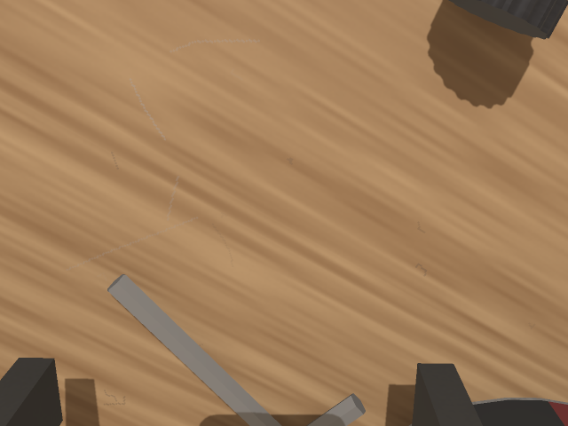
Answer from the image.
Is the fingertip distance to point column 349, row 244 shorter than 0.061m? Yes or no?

yes

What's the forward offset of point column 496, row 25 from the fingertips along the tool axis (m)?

0.022m

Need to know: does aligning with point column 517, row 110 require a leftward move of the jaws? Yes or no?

no

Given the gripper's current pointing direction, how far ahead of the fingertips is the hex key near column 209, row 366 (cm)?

1.8cm

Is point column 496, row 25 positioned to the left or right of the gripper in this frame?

right

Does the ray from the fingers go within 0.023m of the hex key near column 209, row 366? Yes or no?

yes

